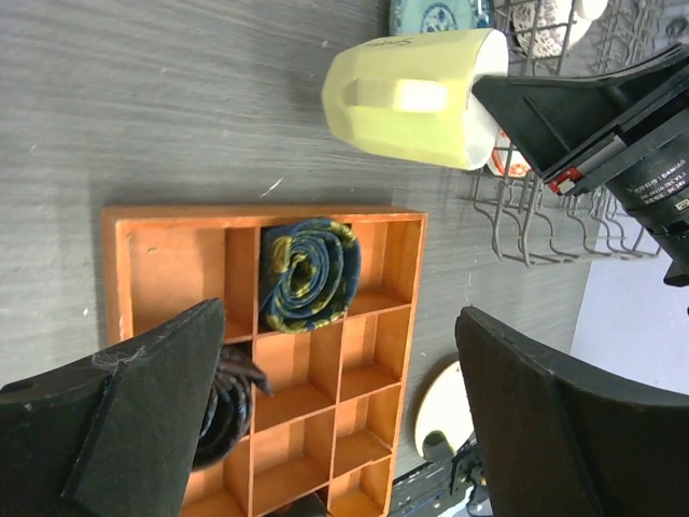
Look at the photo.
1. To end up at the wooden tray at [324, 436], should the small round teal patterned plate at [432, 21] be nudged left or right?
Left.
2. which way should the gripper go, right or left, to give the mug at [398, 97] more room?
Left.
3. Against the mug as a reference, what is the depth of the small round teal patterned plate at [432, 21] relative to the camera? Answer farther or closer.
Farther.
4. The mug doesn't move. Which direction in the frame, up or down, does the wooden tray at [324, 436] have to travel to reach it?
Up.
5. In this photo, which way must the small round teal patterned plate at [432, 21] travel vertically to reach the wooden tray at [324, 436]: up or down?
Down.
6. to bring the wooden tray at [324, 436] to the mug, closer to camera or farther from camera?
Closer.
